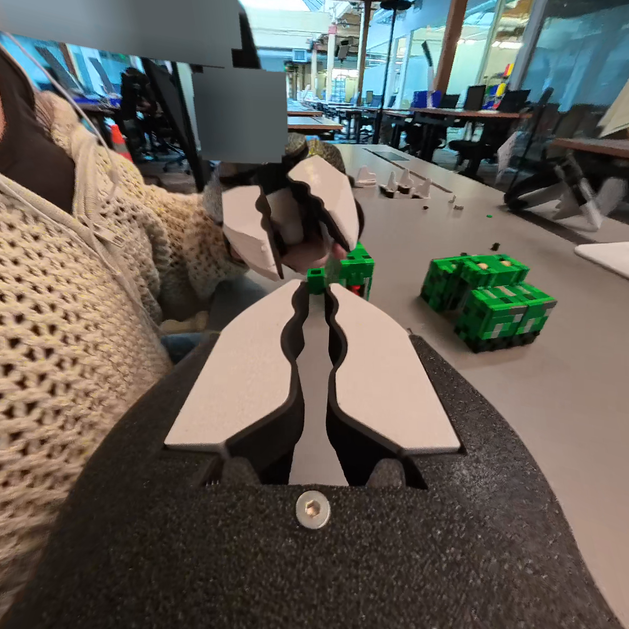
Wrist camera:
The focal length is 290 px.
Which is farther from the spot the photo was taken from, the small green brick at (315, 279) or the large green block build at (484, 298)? the large green block build
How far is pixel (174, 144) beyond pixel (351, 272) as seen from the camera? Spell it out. four hundred one centimetres
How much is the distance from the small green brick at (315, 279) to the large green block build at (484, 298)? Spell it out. nineteen centimetres
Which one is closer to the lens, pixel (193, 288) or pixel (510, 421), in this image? pixel (510, 421)
